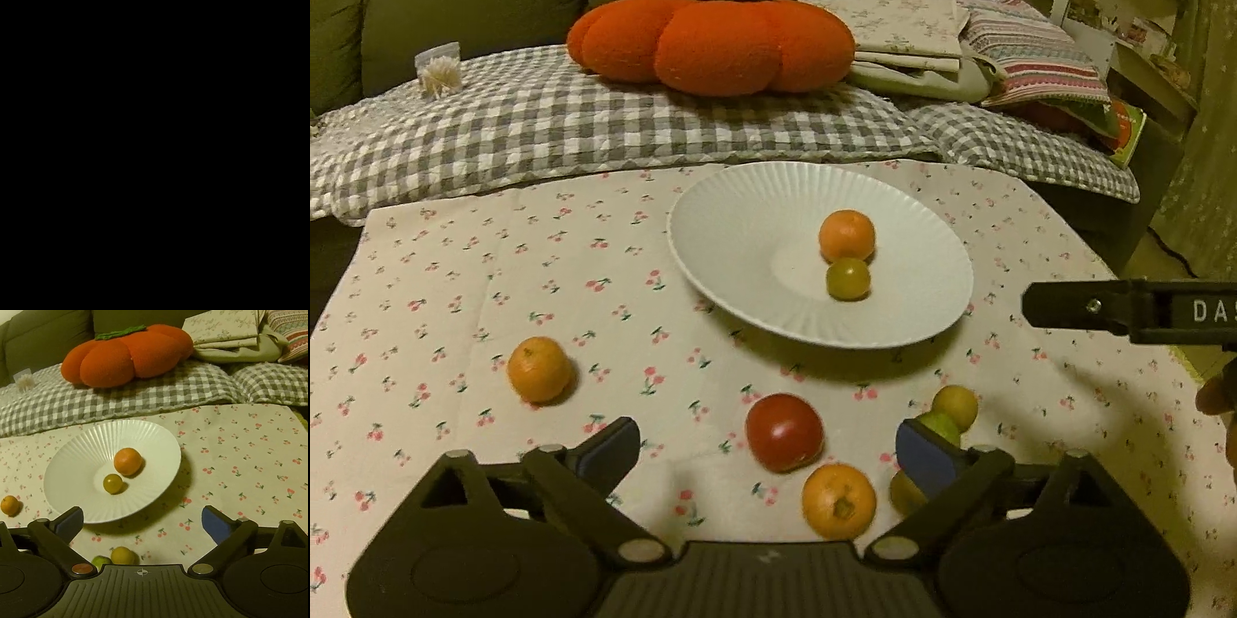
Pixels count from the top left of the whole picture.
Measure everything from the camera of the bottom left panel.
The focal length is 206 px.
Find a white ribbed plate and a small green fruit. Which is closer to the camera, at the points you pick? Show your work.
White ribbed plate: at (77, 456), depth ≈ 34.2 cm
Small green fruit: at (112, 484), depth ≈ 27.8 cm
Depths: 27.8 < 34.2
Closer: small green fruit
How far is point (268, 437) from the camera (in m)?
0.315
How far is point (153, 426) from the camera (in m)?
0.340
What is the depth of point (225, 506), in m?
0.244
